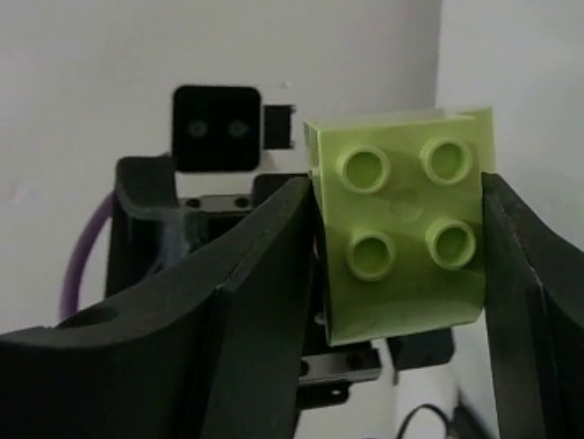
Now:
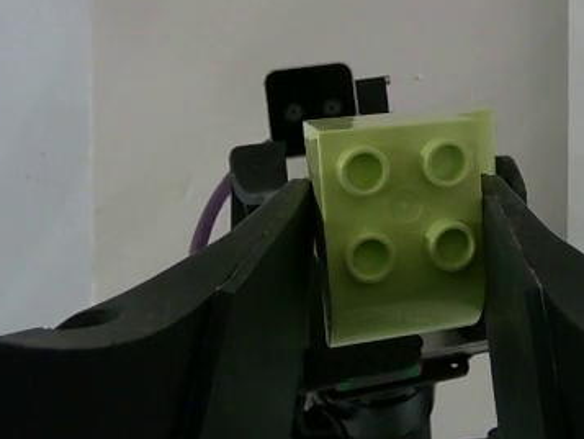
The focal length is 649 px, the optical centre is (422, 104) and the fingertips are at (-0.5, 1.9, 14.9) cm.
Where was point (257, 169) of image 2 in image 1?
[147, 183]
